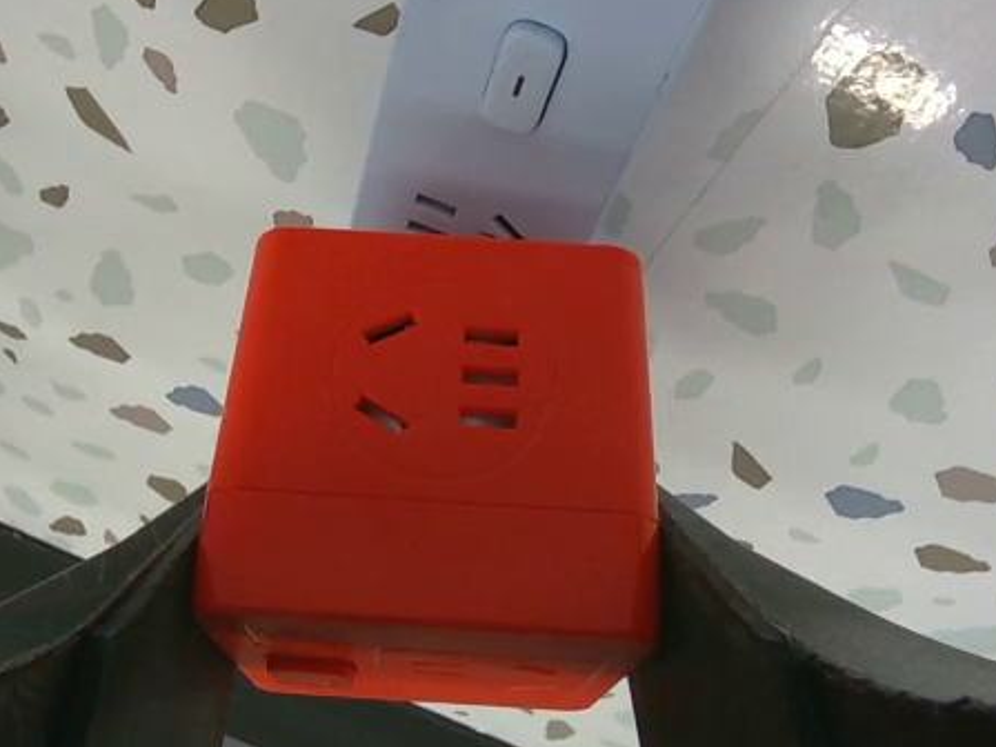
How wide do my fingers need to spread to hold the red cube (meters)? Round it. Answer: 0.06
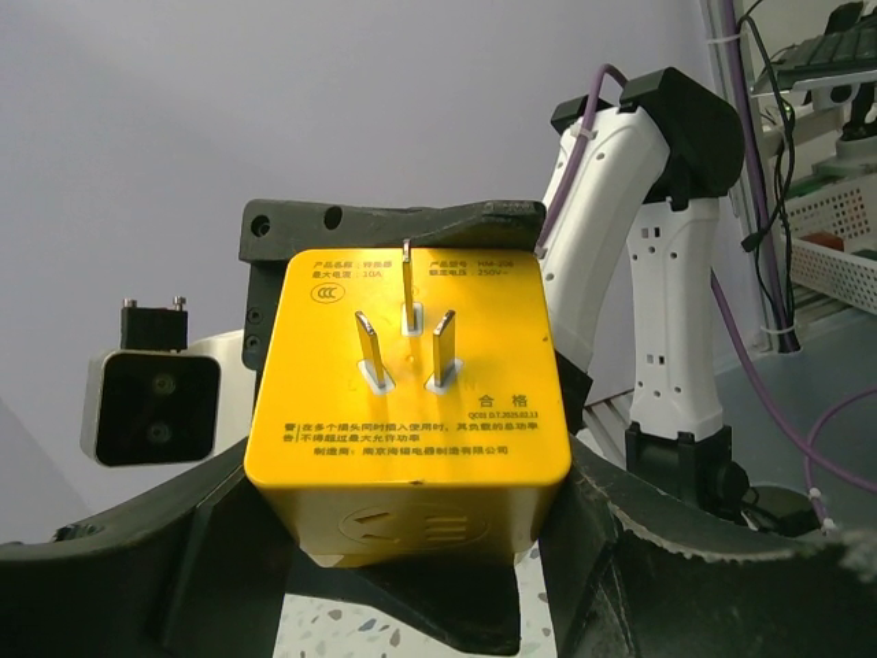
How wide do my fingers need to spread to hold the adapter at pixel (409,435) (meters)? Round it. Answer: 0.06
